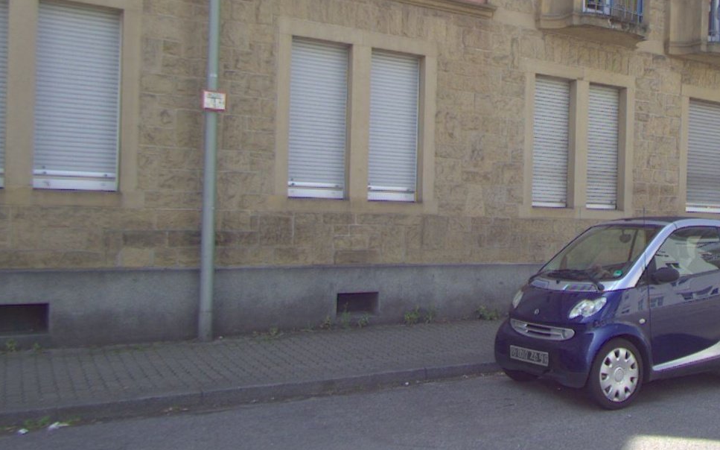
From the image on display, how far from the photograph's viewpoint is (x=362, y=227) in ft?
30.3

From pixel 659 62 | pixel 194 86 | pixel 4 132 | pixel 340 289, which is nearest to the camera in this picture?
pixel 4 132

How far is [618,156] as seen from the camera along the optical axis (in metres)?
10.9

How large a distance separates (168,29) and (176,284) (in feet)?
8.61

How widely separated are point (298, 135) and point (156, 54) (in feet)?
5.75

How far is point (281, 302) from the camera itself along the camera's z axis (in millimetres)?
8777

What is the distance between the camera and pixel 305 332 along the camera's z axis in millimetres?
8761

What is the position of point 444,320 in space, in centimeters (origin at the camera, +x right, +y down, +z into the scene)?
(111, 120, 952)

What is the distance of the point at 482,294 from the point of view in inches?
388

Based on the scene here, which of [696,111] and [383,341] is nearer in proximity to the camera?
[383,341]

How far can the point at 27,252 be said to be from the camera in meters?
7.90

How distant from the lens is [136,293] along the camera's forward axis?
27.0ft

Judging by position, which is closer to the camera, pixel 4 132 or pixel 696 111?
pixel 4 132

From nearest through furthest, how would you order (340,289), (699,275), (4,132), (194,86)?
(699,275) → (4,132) → (194,86) → (340,289)

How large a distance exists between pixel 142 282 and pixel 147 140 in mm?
1435

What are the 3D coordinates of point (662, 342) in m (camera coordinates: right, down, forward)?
(2.53, 0.96, 5.85)

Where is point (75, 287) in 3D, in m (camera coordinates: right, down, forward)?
(-2.78, 0.60, 8.03)

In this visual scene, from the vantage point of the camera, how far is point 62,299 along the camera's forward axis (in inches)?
315

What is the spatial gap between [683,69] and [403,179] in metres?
5.28

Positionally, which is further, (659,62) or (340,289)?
(659,62)

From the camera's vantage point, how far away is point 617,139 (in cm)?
1086

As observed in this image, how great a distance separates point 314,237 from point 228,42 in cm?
233

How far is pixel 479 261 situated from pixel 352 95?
106 inches
